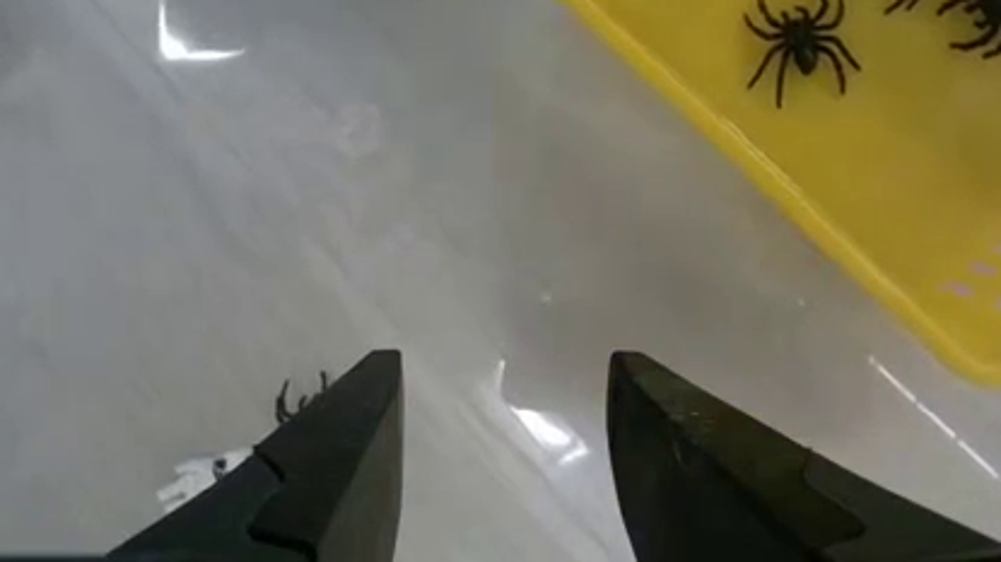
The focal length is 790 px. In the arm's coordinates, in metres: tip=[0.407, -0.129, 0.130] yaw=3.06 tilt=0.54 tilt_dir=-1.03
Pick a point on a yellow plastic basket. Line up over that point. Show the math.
Yellow plastic basket: at (937, 150)
Where the gripper would land: (629, 363)
Error right in the image ≈ 0.080 m
Error up in the image ≈ 0.057 m
Image right, in the arm's axes = (cos(yaw), sin(yaw)) = (cos(3.06), sin(3.06)) = (-0.997, 0.082)
Image up, in the arm's axes = (-sin(yaw), cos(yaw)) = (-0.082, -0.997)
Move = error right · image right + error up · image up = 0.080 · (-0.997, 0.082) + 0.057 · (-0.082, -0.997) = (-0.084, -0.050) m
Target = tip + move = (0.407, -0.129) + (-0.084, -0.050) = (0.323, -0.179) m
Distance to move = √((-0.084)² + (-0.050)²) = 0.098 m
Lined up already (within 0.02 m)? 0.098 ≥ 0.02, so no
